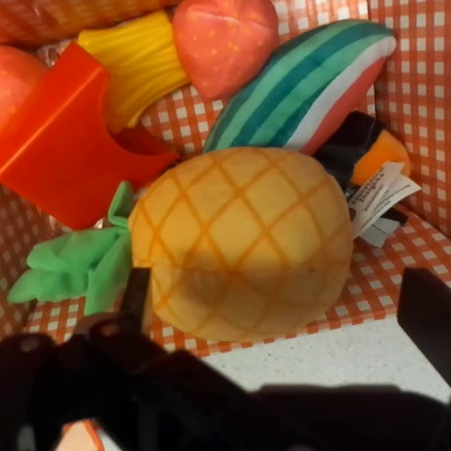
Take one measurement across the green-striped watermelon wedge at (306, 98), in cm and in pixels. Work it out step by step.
Physical size ~ 4.5 cm
Edge pixels: (267, 61), (336, 127)
Apparent size = sqrt((336 - 267)**2 + (127 - 61)**2) = 95 px
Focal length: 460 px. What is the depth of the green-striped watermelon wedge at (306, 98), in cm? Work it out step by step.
Distance = focal length * physical size / apparent size = 460 * 4.5 / 95 = 21.8 cm
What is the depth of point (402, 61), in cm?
22.5
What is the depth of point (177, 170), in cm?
19.5
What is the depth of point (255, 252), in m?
0.17
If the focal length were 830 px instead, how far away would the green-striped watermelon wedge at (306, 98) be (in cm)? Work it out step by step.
Distance = focal length * physical size / apparent size = 830 * 4.5 / 95 = 39.3 cm
